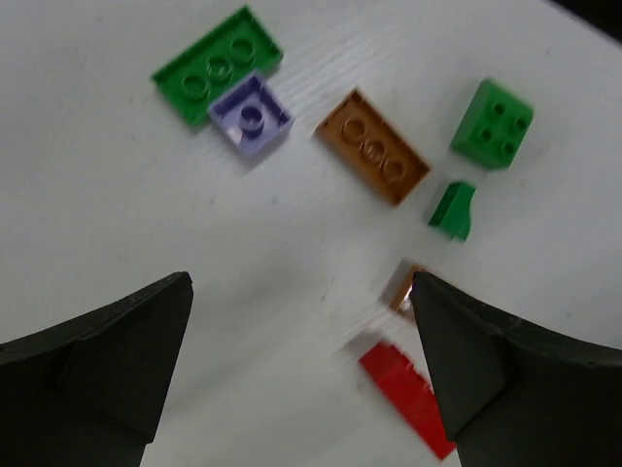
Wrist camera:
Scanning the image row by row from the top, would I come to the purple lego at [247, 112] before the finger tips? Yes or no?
Yes.
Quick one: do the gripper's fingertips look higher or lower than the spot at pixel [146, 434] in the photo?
Higher.
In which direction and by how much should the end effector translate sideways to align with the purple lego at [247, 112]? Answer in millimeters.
28 mm to the left.
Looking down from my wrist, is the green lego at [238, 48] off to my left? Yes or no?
Yes.
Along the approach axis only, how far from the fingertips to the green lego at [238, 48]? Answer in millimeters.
125 mm.
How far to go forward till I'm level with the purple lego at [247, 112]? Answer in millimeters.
92 mm.
